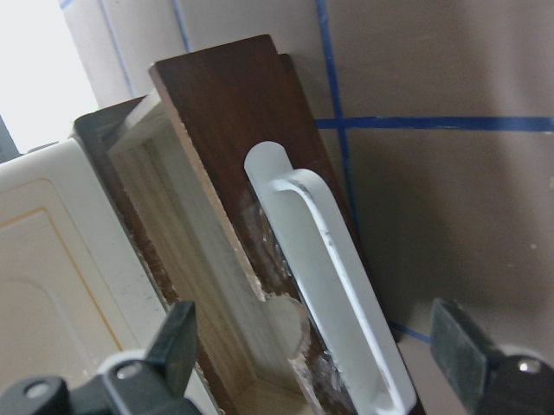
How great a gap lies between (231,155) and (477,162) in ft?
0.606

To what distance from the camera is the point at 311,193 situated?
0.660 ft

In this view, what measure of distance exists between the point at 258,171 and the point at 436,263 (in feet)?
0.730

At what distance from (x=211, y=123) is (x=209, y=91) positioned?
0.017 metres

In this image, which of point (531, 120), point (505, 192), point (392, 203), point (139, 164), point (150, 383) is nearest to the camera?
point (150, 383)

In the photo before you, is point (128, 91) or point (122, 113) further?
point (128, 91)

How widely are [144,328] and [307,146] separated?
18.6cm

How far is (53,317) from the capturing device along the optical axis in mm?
276

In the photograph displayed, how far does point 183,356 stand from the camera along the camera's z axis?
0.124 metres

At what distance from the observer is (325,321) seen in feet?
0.763

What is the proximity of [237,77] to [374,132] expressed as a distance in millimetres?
164

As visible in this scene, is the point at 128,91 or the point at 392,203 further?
the point at 128,91

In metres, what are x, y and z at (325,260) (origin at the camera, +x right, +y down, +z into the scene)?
(0.024, 0.032, 0.236)

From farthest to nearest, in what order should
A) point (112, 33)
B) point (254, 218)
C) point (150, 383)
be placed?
point (112, 33) → point (254, 218) → point (150, 383)

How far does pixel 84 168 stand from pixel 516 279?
0.336 m

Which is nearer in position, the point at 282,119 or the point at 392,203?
the point at 282,119

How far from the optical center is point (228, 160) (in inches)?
8.37

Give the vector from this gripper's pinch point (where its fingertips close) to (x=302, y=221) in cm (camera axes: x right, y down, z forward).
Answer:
(-0.1, -3.0, 7.0)

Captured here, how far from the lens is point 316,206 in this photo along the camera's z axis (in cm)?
20.1

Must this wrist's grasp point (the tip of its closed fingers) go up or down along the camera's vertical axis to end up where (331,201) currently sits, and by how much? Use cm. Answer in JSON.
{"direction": "up", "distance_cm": 4.1}

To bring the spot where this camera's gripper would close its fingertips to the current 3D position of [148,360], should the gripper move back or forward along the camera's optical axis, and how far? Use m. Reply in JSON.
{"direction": "back", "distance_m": 0.053}

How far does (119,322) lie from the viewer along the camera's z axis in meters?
0.297

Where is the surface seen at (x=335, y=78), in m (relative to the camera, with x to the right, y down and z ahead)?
(0.045, -0.112, 0.353)

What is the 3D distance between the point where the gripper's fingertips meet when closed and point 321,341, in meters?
0.087

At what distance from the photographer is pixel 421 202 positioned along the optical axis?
13.62 inches

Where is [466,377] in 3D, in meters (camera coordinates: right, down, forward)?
(0.053, 0.049, 0.116)

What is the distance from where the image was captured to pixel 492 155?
28.2cm
